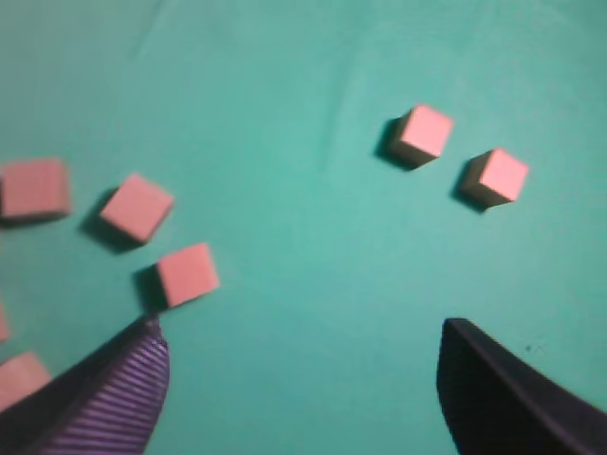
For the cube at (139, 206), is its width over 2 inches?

no

